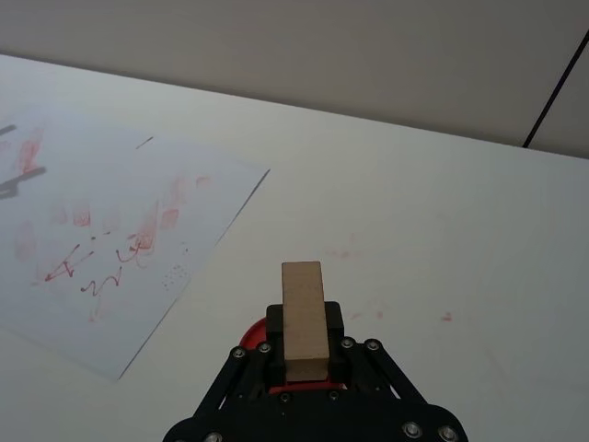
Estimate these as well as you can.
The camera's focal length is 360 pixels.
camera to the surface at (455, 265) distance pls
I need it in metres.
Answer:
~0.267 meters
Which is farther from the spot the photo was taken from, the surface at (307, 48) or the surface at (43, 193)?
Answer:
the surface at (307, 48)
What depth would a depth sensor at the camera report for the surface at (267, 162), in metres?
Answer:
~0.343 meters
Looking at this photo, is the surface at (132, 95) farther from the camera than the surface at (430, 40)? True or false?
Answer:
true
Depth of the surface at (137, 284) from the viewer, in metres?
Answer:
~0.254 meters
